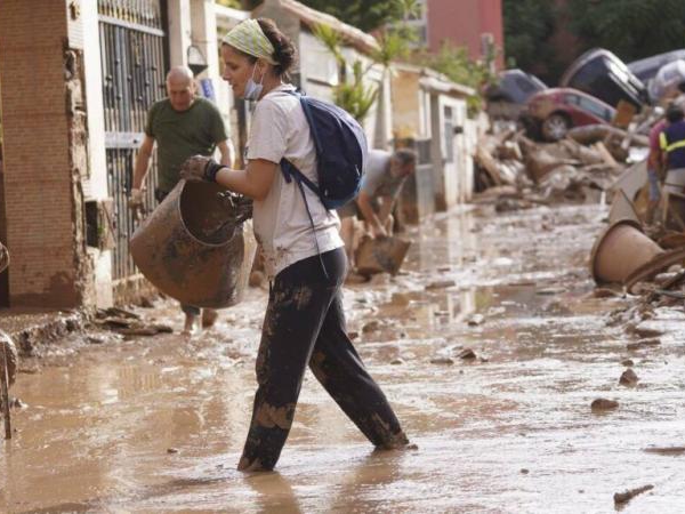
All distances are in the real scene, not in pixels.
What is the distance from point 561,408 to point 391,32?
2551 cm

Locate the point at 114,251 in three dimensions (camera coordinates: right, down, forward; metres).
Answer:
(-1.97, -0.04, 12.68)

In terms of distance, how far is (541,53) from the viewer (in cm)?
6090

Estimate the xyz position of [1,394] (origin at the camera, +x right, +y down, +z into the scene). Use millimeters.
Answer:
(-1647, 665, 7084)

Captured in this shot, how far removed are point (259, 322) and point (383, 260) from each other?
3.78 metres

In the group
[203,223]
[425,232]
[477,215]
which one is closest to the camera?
[203,223]

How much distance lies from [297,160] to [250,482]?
1262 mm

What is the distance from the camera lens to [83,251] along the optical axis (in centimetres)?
1162

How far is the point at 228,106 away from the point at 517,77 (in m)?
34.7

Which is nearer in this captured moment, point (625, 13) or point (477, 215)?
point (477, 215)

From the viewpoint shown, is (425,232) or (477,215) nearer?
(425,232)

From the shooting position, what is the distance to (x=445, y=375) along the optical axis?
342 inches

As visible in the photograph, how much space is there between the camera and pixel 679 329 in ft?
33.6

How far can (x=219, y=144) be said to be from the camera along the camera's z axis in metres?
10.7

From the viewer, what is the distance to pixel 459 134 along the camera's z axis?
36863 mm

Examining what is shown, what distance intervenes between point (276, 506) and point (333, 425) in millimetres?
1911

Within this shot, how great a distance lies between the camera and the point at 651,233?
15.6 m

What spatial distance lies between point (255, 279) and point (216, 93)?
2085 mm

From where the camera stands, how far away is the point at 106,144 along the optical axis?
12581mm

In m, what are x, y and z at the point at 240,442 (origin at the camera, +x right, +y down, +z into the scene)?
(-0.47, 0.86, 6.80)

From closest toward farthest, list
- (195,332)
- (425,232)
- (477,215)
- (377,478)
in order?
1. (377,478)
2. (195,332)
3. (425,232)
4. (477,215)

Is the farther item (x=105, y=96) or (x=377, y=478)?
(x=105, y=96)

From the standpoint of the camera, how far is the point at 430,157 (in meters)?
30.8
